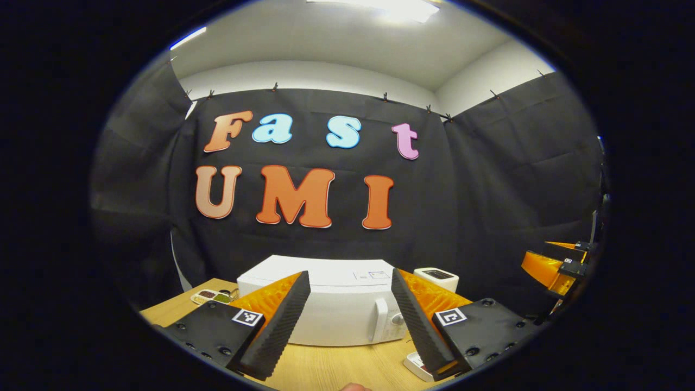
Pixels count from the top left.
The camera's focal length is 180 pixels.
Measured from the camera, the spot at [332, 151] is 87.8 cm away.
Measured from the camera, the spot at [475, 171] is 87.2 cm away.
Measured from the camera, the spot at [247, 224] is 74.4 cm away.
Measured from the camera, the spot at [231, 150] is 77.3 cm away.
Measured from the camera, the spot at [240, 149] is 78.6 cm away.
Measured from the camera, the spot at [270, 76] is 136.2 cm away.
